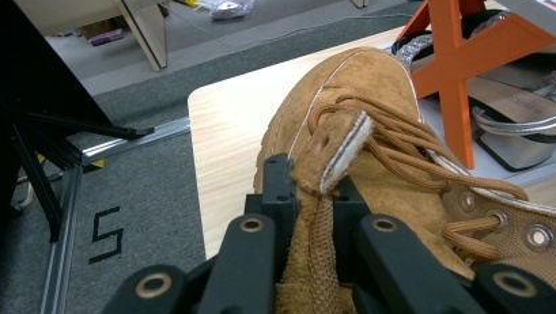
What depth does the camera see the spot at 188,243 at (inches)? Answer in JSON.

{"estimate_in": 40.2}

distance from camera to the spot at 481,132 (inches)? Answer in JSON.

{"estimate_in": 12.7}

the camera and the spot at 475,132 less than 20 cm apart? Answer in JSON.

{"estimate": false}

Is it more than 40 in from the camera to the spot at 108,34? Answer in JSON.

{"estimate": true}

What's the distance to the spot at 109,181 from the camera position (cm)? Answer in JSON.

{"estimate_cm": 124.4}

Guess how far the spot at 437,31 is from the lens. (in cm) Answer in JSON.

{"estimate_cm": 28.2}

